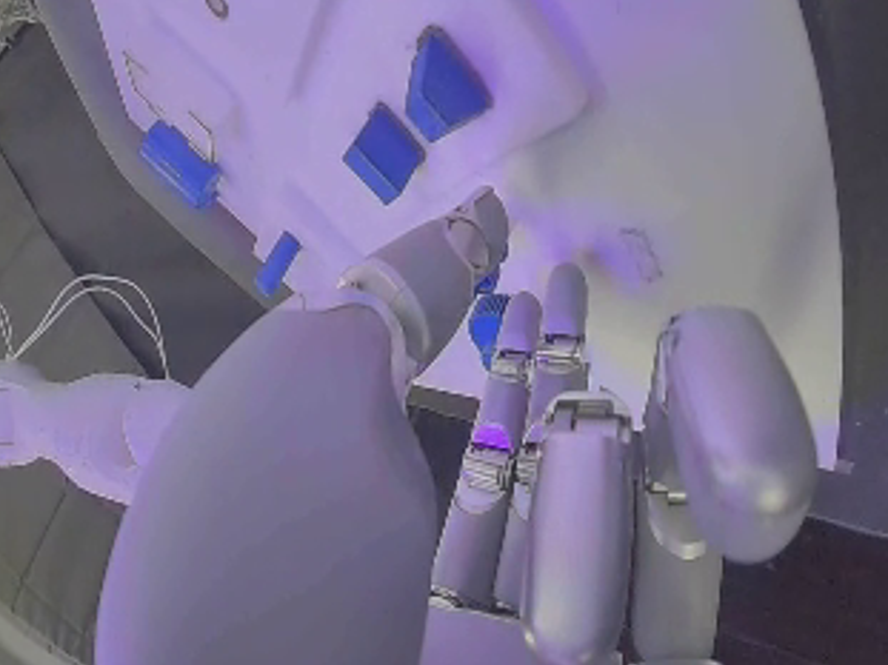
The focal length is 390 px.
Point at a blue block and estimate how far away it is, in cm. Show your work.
Location: (446, 92)
Opposite edges: (416, 57), (460, 123)
Apparent size = √((460 - 416)² + (123 - 57)²) = 79 px
Actual size ≈ 1.8 cm
Depth = focal length · actual size / apparent size = 390 · 1.8 / 79 = 8.9 cm
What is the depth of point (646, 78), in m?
0.071
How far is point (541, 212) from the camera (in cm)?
12.4
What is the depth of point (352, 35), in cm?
10.5
